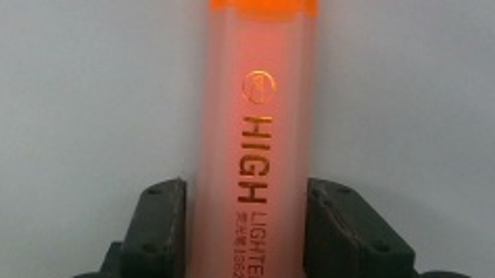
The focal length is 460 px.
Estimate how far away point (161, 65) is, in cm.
11.3
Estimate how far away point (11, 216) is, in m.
0.113
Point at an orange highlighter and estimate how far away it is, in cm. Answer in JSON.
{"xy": [249, 197], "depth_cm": 8.9}
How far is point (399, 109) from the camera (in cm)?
11.5
